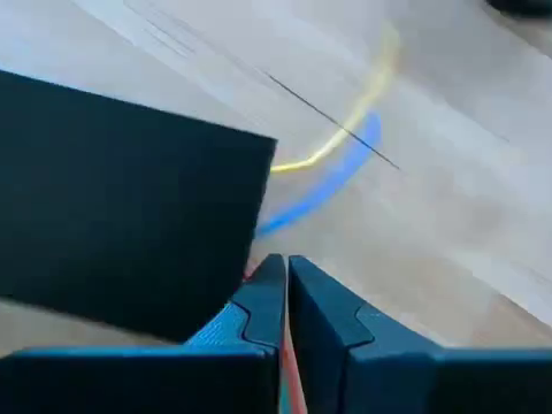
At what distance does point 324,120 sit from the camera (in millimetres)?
135

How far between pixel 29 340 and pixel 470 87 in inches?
7.13

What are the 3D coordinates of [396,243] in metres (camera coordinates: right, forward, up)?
(0.042, 0.134, -0.013)

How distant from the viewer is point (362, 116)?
0.14 metres

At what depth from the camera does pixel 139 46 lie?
130mm

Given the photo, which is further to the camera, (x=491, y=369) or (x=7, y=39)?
(x=7, y=39)

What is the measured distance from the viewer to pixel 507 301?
0.449 ft

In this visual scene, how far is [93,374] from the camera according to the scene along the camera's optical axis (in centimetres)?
3.2

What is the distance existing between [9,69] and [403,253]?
15.3 cm

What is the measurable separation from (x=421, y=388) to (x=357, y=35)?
0.432 ft

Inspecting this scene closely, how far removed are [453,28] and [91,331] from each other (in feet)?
0.56

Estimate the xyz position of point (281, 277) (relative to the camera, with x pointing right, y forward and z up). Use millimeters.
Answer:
(1, 87, -16)

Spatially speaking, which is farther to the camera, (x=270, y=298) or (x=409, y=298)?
(x=409, y=298)

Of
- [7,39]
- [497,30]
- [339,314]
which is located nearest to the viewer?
[339,314]

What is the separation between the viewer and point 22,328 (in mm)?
118

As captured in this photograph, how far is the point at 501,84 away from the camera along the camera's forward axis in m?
0.15

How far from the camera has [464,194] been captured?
0.14 meters
